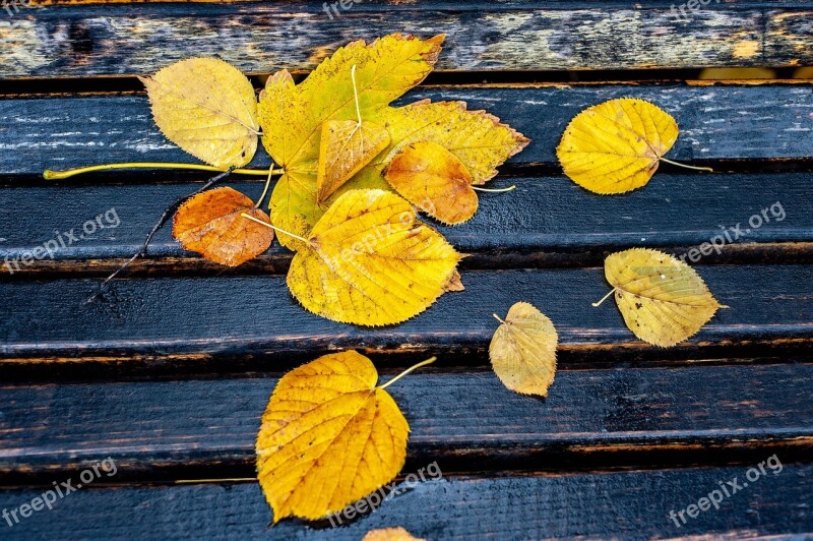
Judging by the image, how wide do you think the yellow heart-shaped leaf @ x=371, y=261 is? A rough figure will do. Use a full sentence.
Width-wise, the yellow heart-shaped leaf @ x=371, y=261 comes in at 6 cm.
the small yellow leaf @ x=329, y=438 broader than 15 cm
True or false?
False
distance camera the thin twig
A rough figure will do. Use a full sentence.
The camera is separated from the thin twig by 37 cm.
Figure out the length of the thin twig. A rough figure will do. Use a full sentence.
The real-world length of the thin twig comes to approximately 10 cm.
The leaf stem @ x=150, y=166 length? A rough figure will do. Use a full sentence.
Along its longest axis, the leaf stem @ x=150, y=166 measures 12 cm.
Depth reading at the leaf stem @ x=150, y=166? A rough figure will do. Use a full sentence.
The z-distance from the camera to the leaf stem @ x=150, y=166 is 38 cm.
